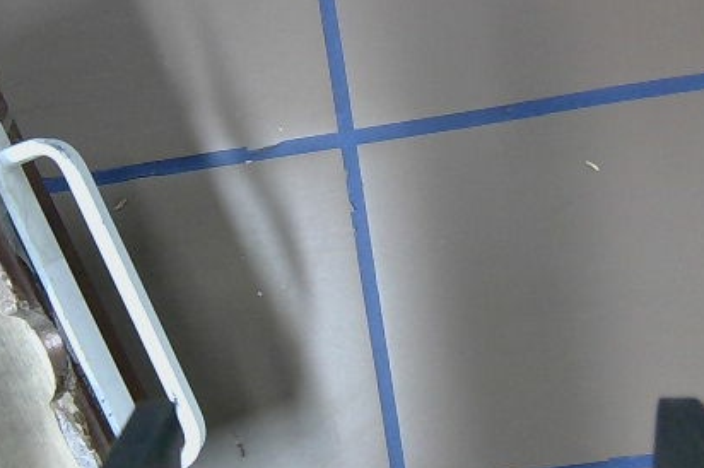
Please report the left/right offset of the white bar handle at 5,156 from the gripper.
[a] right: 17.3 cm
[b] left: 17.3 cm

b

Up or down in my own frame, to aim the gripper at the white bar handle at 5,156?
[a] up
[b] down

a

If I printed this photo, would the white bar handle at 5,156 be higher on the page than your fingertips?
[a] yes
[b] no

a

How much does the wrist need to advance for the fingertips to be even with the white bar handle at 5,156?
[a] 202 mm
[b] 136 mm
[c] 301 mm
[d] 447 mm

a

